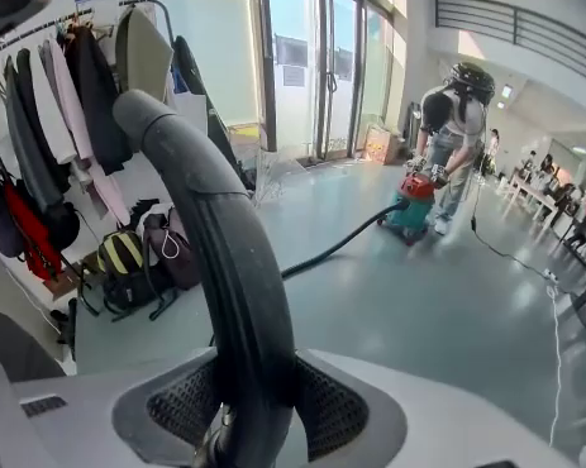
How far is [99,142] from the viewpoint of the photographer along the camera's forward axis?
516 millimetres

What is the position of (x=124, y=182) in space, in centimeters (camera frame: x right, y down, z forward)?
(-108.3, -37.8, 96.5)

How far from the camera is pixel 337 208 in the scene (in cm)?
176.5

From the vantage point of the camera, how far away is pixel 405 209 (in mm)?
1332

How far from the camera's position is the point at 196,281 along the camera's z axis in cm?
98.2

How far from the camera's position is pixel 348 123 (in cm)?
273.8

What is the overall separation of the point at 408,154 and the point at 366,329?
3.85 meters

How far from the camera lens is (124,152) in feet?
2.06

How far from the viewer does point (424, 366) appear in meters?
0.71

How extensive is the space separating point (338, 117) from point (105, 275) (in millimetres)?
3059

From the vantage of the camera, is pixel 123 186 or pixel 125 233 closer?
pixel 125 233

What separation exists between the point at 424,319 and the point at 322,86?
2523 millimetres

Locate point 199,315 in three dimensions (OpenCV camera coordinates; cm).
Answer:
(-47.9, 41.9, 85.2)

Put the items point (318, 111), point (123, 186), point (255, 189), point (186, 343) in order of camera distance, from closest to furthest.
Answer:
point (186, 343), point (123, 186), point (255, 189), point (318, 111)

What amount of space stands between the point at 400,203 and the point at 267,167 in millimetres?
1126

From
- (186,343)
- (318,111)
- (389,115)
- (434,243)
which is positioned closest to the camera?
(186,343)

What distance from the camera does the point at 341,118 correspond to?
2.58m

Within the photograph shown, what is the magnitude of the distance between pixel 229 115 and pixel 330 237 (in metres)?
1.43

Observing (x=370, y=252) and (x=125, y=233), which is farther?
(x=370, y=252)

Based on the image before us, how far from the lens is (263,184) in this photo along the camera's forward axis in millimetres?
1806

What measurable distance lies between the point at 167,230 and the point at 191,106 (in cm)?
64.3

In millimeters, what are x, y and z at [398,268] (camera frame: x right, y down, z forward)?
(696, 213, 1196)
